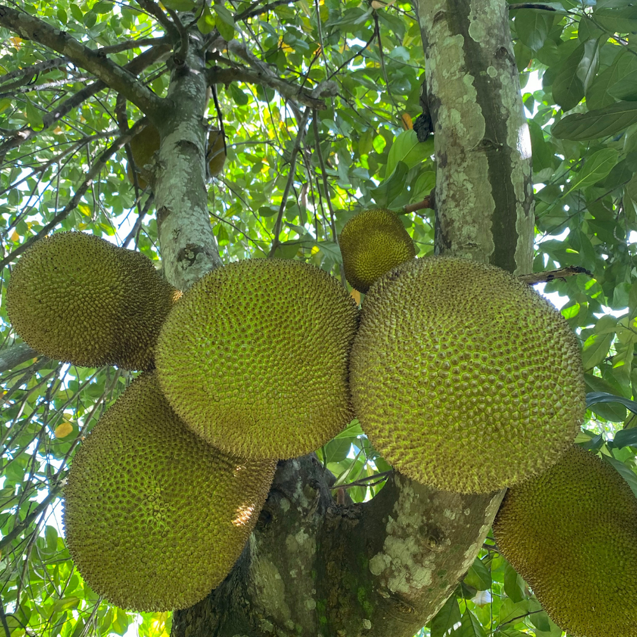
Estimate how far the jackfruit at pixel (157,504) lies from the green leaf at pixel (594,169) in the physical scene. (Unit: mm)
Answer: Looks like 1049 mm.
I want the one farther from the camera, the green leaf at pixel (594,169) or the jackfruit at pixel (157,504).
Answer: The more distant is the green leaf.
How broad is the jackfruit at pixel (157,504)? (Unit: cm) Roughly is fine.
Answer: Something like 33 cm.
